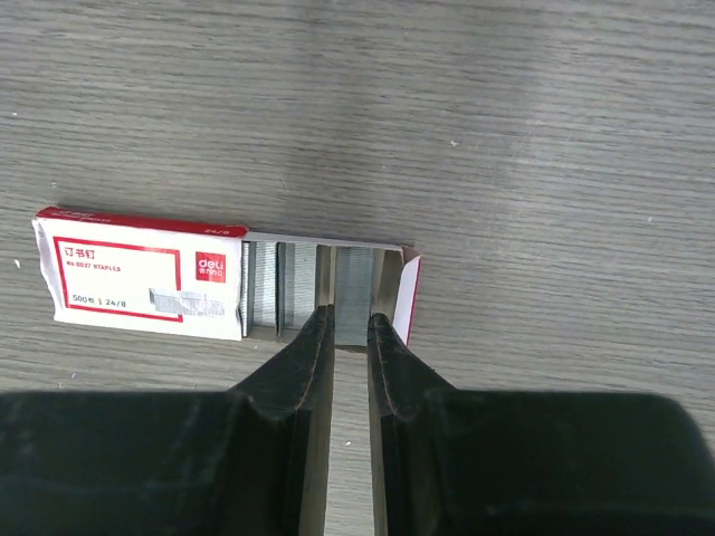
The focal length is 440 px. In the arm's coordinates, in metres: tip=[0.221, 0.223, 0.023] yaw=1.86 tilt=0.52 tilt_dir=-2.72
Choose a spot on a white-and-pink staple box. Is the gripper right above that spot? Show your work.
White-and-pink staple box: at (140, 279)
Going straight down, the gripper lands at: (353, 309)
Offset right in the picture ≈ -0.071 m
Offset up in the picture ≈ 0.013 m
Picture right, in the arm's axes = (cos(yaw), sin(yaw)) = (cos(1.86), sin(1.86)) = (-0.285, 0.958)
Picture up, in the arm's axes = (-sin(yaw), cos(yaw)) = (-0.958, -0.285)
Move = offset right × picture right + offset up × picture up = -0.071 × (-0.285, 0.958) + 0.013 × (-0.958, -0.285) = (0.008, -0.072) m
New position = tip + move = (0.221, 0.223) + (0.008, -0.072) = (0.229, 0.151) m
Length of the move = √(0.008² + (-0.072)²) = 0.072 m
Lined up (within 0.02 m)? 0.072 ≥ 0.02, so no
